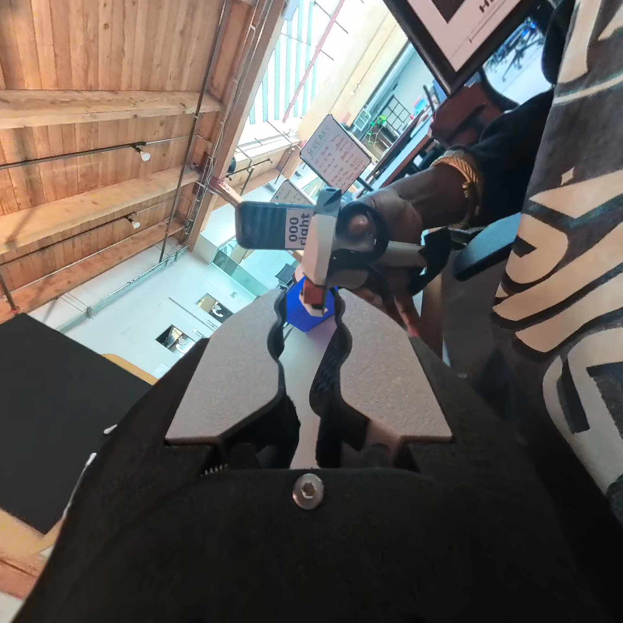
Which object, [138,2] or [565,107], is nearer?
[565,107]

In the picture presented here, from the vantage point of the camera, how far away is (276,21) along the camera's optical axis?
3.205 m

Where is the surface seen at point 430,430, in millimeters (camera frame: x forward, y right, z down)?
(64, 29, 29)

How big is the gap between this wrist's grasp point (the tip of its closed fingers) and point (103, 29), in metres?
3.792

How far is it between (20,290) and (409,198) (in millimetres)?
5101

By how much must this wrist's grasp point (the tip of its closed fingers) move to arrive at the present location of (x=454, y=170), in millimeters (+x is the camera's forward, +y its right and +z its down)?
(106, 137, -125)

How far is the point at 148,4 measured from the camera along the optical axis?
2471 mm

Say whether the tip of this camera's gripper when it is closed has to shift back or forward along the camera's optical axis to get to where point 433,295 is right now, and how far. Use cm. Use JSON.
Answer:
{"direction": "forward", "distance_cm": 15.9}

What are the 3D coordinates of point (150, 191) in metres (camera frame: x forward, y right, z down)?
(3.890, -2.393, -1.784)

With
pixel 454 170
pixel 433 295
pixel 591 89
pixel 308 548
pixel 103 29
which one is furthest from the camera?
pixel 103 29

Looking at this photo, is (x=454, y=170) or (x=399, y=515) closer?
(x=399, y=515)

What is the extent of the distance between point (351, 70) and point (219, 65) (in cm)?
260.4

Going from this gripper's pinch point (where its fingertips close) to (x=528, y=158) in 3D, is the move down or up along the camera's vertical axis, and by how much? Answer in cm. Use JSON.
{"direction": "up", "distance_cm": 13.0}

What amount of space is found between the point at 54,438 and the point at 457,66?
100.2 centimetres

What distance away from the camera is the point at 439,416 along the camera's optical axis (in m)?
0.067

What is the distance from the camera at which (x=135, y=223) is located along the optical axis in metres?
4.218

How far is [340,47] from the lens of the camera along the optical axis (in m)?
4.739

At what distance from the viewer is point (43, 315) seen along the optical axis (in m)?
3.980

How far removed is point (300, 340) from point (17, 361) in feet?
2.119

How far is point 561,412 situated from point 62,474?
748 millimetres

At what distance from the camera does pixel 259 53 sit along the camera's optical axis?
3.455m

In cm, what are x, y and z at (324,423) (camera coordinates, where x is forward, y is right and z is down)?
(26.1, 1.3, 11.2)

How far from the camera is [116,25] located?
2.375 metres

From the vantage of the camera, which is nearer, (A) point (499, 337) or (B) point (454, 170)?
(A) point (499, 337)

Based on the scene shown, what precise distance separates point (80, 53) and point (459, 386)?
380.8 cm

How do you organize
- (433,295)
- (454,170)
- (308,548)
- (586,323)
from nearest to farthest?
1. (308,548)
2. (586,323)
3. (454,170)
4. (433,295)

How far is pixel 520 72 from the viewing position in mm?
2846
